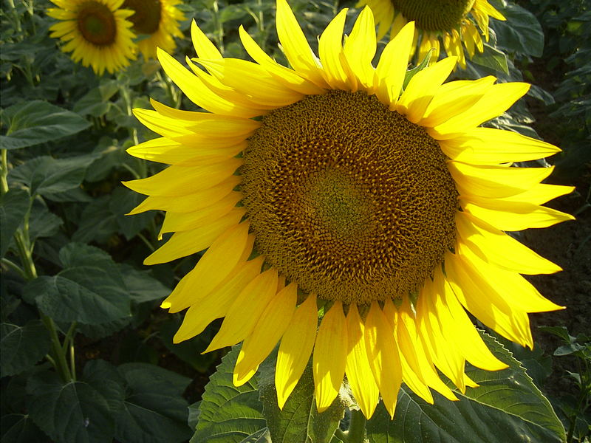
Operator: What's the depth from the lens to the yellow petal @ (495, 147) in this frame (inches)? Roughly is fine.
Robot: 26 inches from the camera.
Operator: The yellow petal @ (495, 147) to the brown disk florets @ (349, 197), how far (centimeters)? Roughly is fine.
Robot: Approximately 12 centimeters.
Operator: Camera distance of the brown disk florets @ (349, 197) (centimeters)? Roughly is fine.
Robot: It's roughly 74 centimeters from the lens.
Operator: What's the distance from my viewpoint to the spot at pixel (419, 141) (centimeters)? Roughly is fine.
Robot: Maybe 71 centimeters.
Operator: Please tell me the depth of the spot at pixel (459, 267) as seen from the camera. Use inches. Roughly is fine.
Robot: I'd say 29 inches.
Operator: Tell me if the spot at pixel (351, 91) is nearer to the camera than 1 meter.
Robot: Yes
